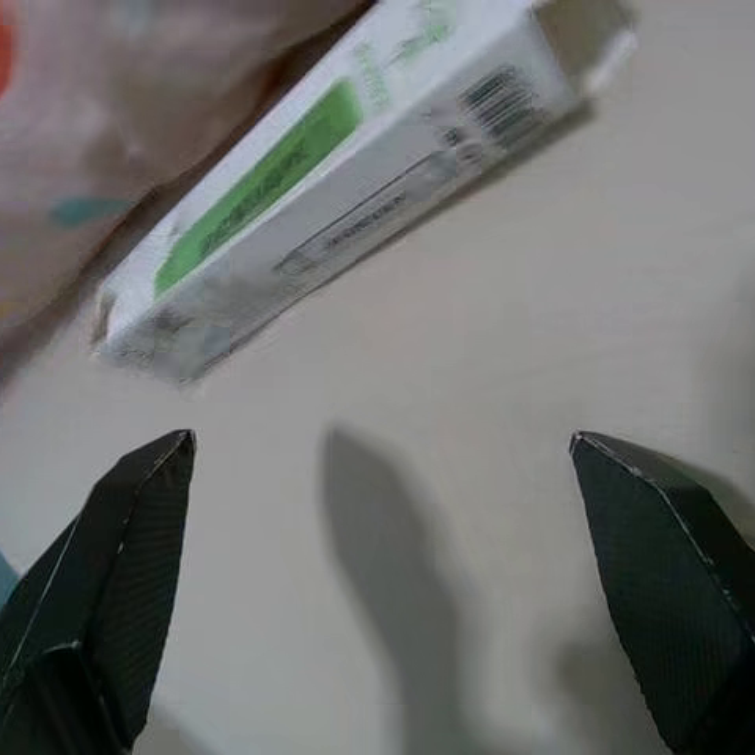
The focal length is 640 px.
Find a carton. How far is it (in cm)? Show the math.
Position in the image: (345, 189)
Edges: (299, 83), (400, 231)
Apparent span = sqrt((400 - 299)^2 + (231 - 83)^2) = 179 px
True span: about 4.0 cm
Distance from the camera = focal length * true span / apparent span = 640 * 4.0 / 179 = 14.3 cm
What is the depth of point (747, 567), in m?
0.072
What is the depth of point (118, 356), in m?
0.183
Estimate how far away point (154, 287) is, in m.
0.169
